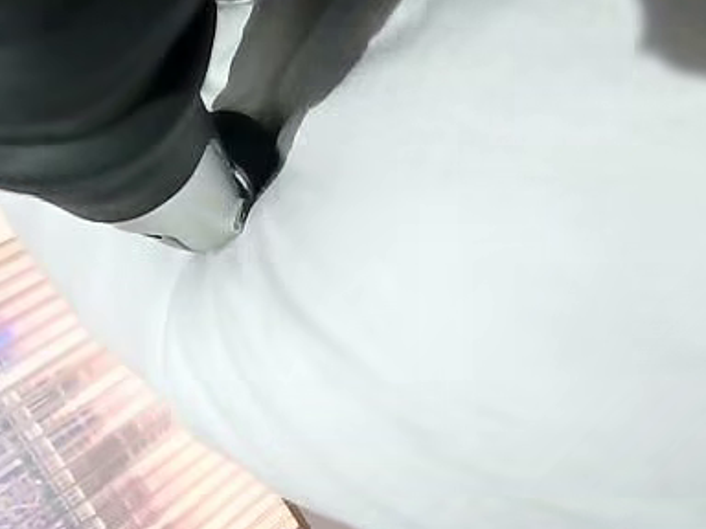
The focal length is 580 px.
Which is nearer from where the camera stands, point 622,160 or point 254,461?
point 622,160

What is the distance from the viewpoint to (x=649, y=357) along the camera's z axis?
0.074m

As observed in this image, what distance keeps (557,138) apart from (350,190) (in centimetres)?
2.6

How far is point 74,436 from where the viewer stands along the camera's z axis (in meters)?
0.974

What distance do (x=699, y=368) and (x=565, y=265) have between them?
1.8 cm

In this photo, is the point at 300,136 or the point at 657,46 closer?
the point at 657,46

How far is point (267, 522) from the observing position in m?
1.184

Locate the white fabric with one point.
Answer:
[572,272]

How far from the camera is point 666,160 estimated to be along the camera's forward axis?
0.072 meters

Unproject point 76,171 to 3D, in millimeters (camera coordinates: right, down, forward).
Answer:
(-33, -11, 65)

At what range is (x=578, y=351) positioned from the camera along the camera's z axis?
76 millimetres

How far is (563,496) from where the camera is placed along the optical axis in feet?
0.272

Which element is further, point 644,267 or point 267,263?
point 267,263

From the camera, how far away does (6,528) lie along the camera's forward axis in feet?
2.930

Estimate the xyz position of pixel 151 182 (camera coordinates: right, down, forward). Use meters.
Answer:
(-0.027, -0.011, 0.074)

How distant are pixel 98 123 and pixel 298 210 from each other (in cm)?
3.5

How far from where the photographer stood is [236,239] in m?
0.102

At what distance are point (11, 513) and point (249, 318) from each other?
1058 mm
